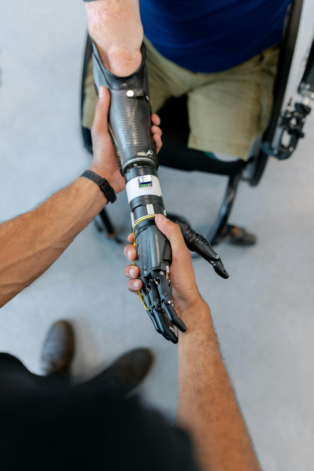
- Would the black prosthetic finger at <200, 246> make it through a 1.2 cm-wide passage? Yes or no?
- No
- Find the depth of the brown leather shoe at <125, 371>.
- Approx. 81.6 cm
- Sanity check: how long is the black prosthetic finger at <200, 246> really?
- Approx. 11.9 cm
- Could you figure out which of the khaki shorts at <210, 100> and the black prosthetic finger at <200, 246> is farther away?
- The khaki shorts
